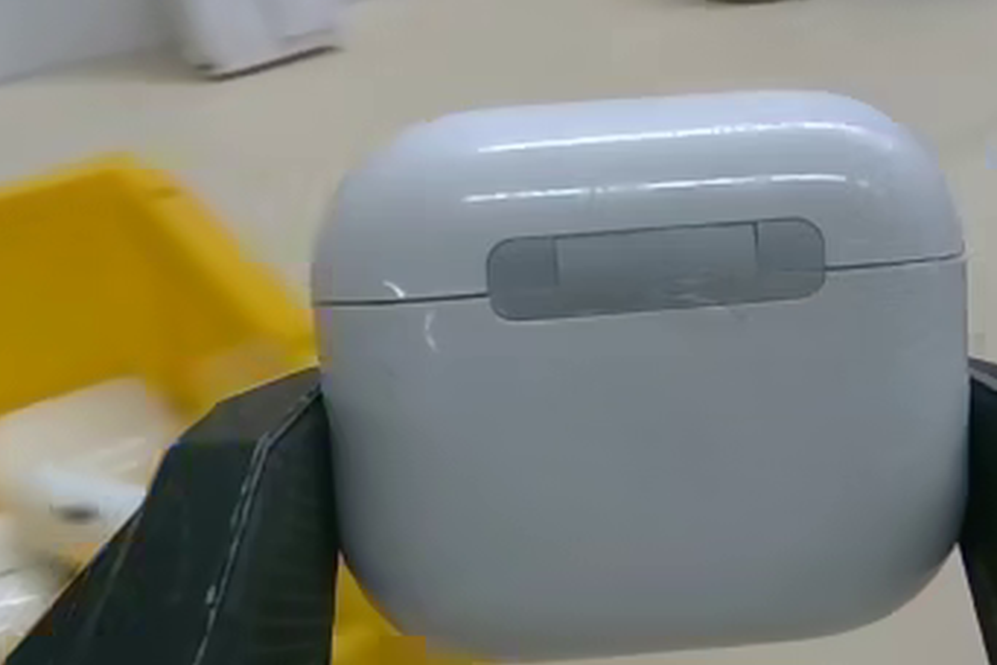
breadth of the white case at (645, 339) (centimetres) = 5.0
